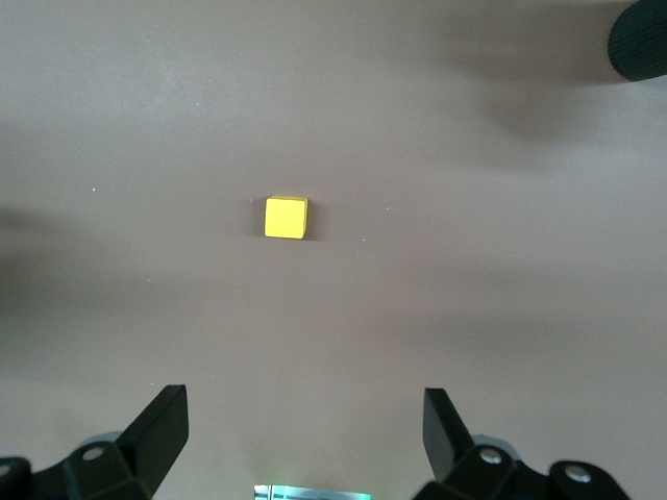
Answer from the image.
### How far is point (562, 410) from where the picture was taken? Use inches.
In this image, the depth of point (562, 410) is roughly 25.0 in.

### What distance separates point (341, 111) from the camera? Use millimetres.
Relative to the camera, point (341, 111) sits at a depth of 536 mm.

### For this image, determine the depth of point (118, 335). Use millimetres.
Point (118, 335) sits 615 mm from the camera.

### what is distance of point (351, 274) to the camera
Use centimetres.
The estimated depth of point (351, 274) from the camera is 58.8 cm.

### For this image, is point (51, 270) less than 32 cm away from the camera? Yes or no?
no

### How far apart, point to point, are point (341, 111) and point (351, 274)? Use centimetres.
The straight-line distance between point (341, 111) and point (351, 274) is 22.6 cm.

